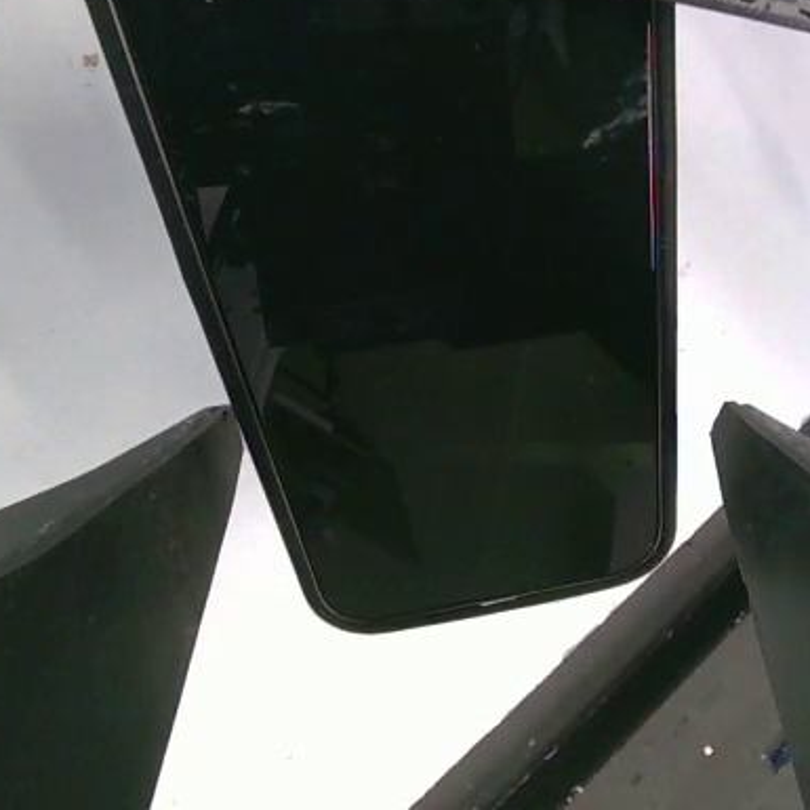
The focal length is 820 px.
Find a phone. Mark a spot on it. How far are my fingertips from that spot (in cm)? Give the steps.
Where the fingertips would meet: pixel (472, 409), depth ≈ 14.9 cm
Phone: pixel (417, 152), depth ≈ 12.0 cm
Forward = object depth − fingertip depth = 12.0 − 14.9 = -2.9 cm
Right of the fingertips ≈ -0.8 cm
Down from the fingertips ≈ -4.1 cm
Distance = √(forward² + right² + down²) = √((-2.9)² + (-0.8)² + (-4.1)²) = 5.1 cm
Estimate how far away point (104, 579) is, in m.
0.099
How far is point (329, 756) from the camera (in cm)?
26.0
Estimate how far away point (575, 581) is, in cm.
16.6
